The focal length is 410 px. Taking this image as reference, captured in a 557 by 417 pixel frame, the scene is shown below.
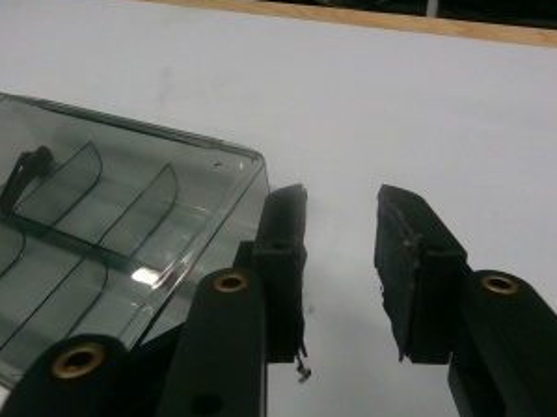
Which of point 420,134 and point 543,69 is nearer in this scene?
point 420,134

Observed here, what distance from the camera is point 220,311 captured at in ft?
0.211

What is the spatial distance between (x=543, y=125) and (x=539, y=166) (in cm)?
4.1

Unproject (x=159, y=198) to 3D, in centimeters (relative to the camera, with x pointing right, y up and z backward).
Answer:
(-6.4, 0.6, -22.4)

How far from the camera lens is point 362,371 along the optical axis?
16.4 centimetres

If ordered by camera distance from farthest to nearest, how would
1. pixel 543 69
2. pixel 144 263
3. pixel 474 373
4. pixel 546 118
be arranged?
1. pixel 543 69
2. pixel 546 118
3. pixel 144 263
4. pixel 474 373

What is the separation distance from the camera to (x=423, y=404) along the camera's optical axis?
15.3 cm

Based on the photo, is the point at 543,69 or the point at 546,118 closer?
the point at 546,118

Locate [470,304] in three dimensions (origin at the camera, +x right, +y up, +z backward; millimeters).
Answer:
(32, -16, -66)

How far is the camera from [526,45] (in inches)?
12.44

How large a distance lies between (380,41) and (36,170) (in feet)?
0.918

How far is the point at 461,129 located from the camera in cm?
25.6

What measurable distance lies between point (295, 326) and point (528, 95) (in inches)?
11.01

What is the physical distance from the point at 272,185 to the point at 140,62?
20.7 cm

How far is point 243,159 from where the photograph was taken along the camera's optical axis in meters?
0.193

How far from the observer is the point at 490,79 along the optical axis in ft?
0.951

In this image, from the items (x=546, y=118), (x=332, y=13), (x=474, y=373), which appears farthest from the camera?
(x=332, y=13)

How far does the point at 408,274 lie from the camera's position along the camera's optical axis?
0.247 ft

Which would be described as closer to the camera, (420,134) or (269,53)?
(420,134)

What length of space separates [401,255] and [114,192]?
21.1 centimetres

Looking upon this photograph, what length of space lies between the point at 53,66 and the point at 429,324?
0.412 metres

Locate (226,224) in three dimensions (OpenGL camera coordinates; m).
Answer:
(-0.021, -0.007, -0.171)

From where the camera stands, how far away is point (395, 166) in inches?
9.46
